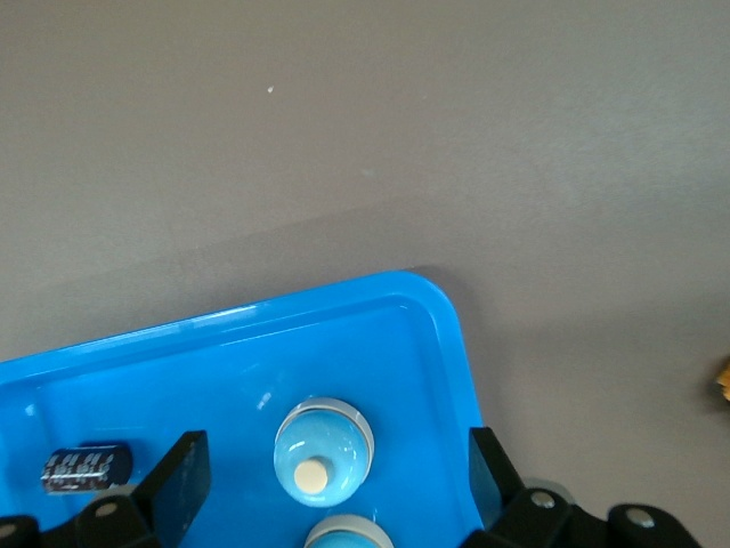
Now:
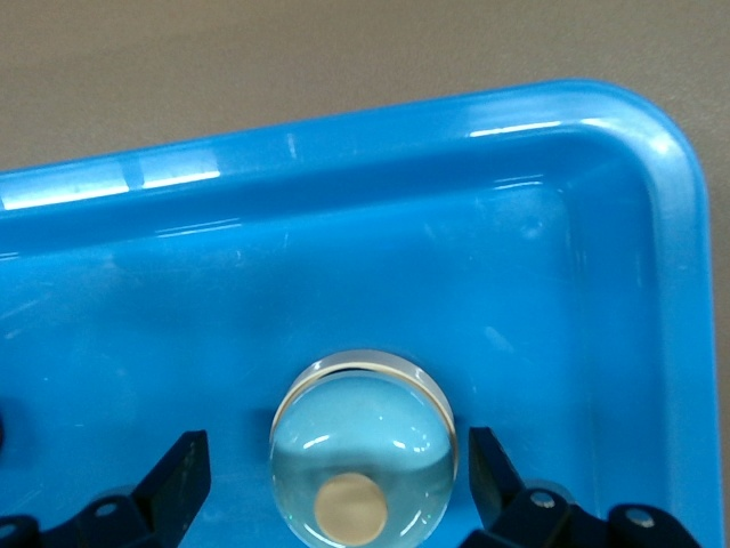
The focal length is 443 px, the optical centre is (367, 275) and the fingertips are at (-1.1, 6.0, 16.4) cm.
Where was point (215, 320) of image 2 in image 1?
[242, 386]
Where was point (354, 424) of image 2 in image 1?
[313, 436]
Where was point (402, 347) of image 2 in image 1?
[341, 394]
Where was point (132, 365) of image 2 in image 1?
[203, 411]
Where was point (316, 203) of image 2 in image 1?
[291, 326]
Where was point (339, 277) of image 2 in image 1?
[305, 360]
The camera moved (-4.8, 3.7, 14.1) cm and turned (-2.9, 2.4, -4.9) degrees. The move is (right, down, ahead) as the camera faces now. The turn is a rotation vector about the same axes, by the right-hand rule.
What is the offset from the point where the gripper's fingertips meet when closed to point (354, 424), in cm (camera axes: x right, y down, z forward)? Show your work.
Same point in image 1: (313, 436)
Lens distortion: small
Without the rotation = (313, 436) rotated by (2.9, -2.4, 4.9) degrees = (283, 406)
Parallax in x = 283 - 354 = -71 px
Pixels from centre = 283 - 367 = -84 px
Depth = (focal length × move right - pixels from centre × move ahead) / parallax = (443 × (-4.8) - (-84) × 14.1) / (-71) = (-2126.4 - (-1184.4)) / (-71) = -942 / (-71) = 13.3 cm
Right of the camera = (x - centre x) × depth / focal length = (354 - 367) × 13.3 / 443 = -0.4 cm
Down from the camera = (y - centre y) × depth / focal length = (424 - 275) × 13.3 / 443 = 4.5 cm
Offset = (right, down, depth) - fingertips = (-0.4, 4.5, 13.3) - (-1.1, 6.0, 16.4) = (0.7, -1.5, -3.1) cm
Between the fingers? maybe
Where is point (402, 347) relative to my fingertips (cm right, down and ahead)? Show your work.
Same point in image 1: (341, 394)
Lens distortion: small
Without the rotation = (341, 394) rotated by (2.9, -2.4, 4.9) degrees = (314, 367)
Parallax in x = 314 - 402 = -88 px
Pixels from centre = 314 - 367 = -53 px
Depth = (focal length × move right - pixels from centre × move ahead) / parallax = (443 × (-4.8) - (-53) × 14.1) / (-88) = (-2126.4 - (-747.3)) / (-88) = -1379.1 / (-88) = 15.7 cm
Right of the camera = (x - centre x) × depth / focal length = (402 - 367) × 15.7 / 443 = 1.2 cm
Down from the camera = (y - centre y) × depth / focal length = (347 - 275) × 15.7 / 443 = 2.6 cm
Offset = (right, down, depth) - fingertips = (1.2, 2.6, 15.7) - (-1.1, 6.0, 16.4) = (2.3, -3.4, -0.7) cm
Between the fingers? no
